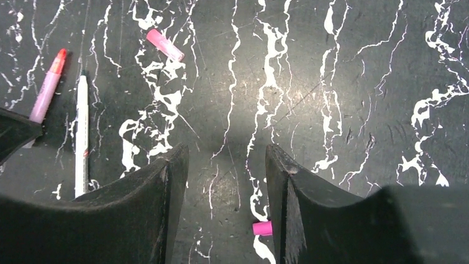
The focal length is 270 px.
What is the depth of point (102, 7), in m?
0.273
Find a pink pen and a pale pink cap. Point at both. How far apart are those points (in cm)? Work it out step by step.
Pink pen: pixel (53, 76), depth ≈ 26.6 cm
Pale pink cap: pixel (157, 40), depth ≈ 26.0 cm
Difference across the image ≈ 11.1 cm
Depth difference = 26.6 - 26.0 = 0.6 cm
Distance = √(difference across the image² + depth difference²) = √(11.1² + 0.6²) = 11.1 cm
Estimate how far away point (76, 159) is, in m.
0.264
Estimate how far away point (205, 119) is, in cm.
26.7
